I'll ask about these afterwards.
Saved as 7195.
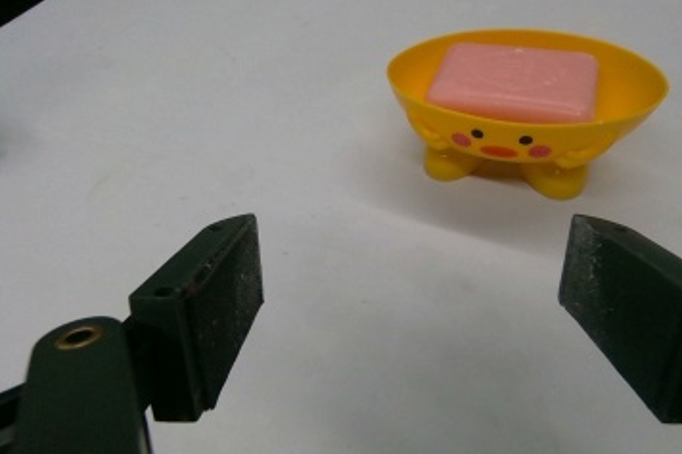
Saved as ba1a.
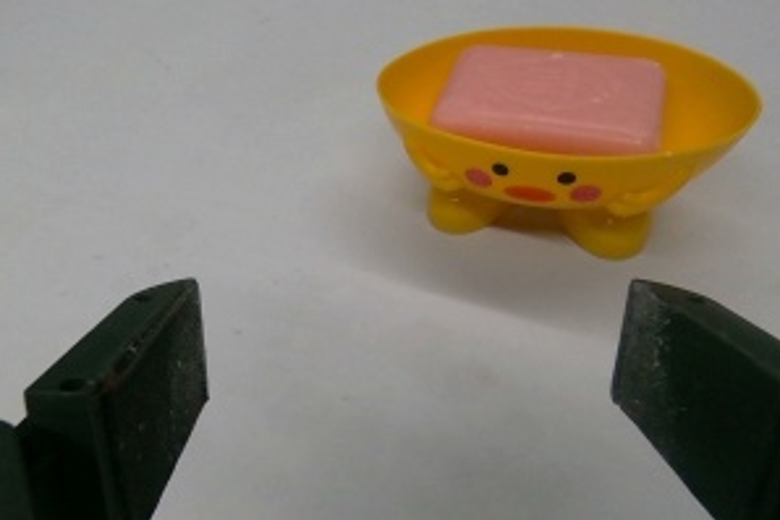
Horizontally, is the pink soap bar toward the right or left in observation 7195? Right.
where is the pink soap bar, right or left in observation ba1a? Right.
